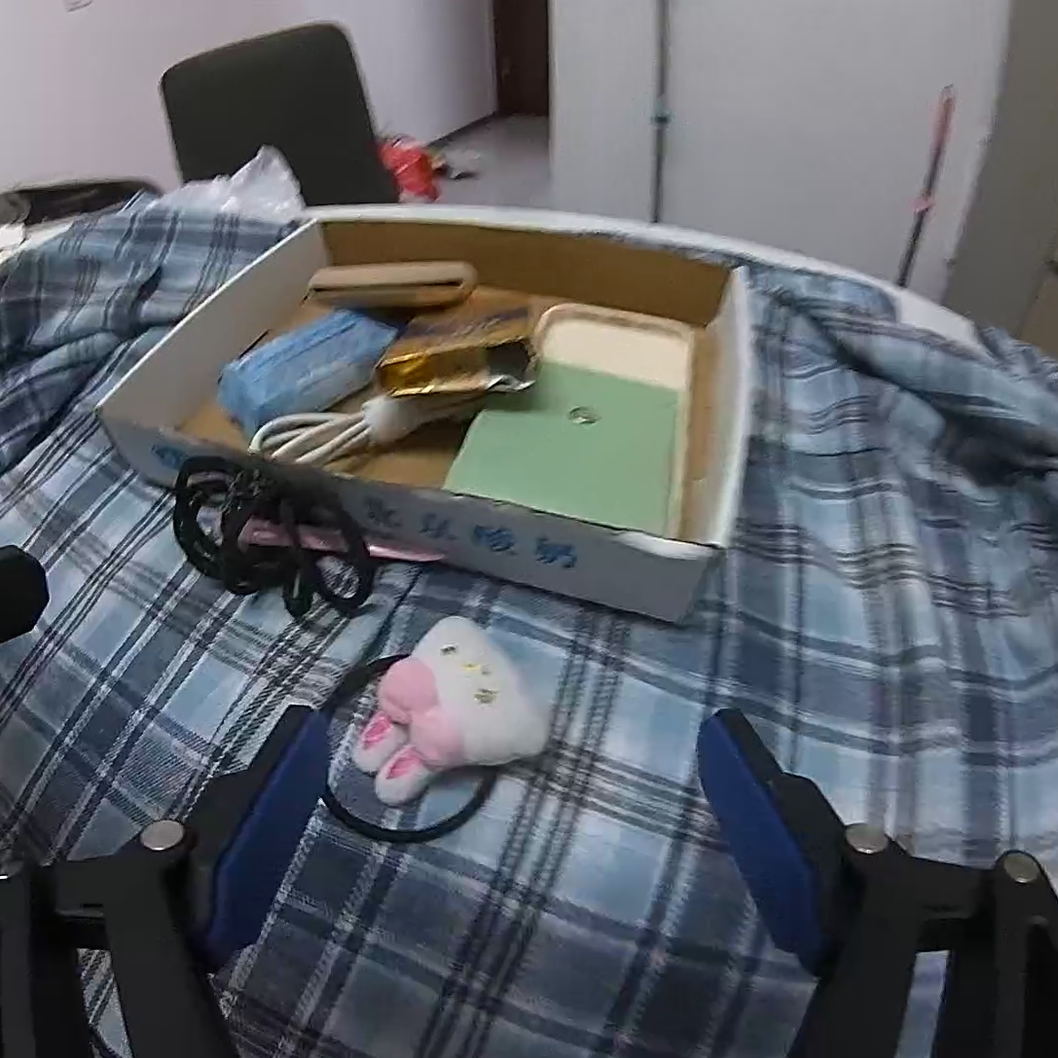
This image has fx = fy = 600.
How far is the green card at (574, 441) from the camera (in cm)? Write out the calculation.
Physical size ≈ 7.2 cm
Edges: (473, 419), (673, 464)
Apparent size = √((673 − 473)² + (464 − 419)²) = 205 px
Distance = focal length × physical size ÷ apparent size = 600 × 7.2 ÷ 205 = 21.1 cm
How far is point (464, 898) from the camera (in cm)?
13.6
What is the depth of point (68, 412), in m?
0.265
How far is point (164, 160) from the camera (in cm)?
136.7
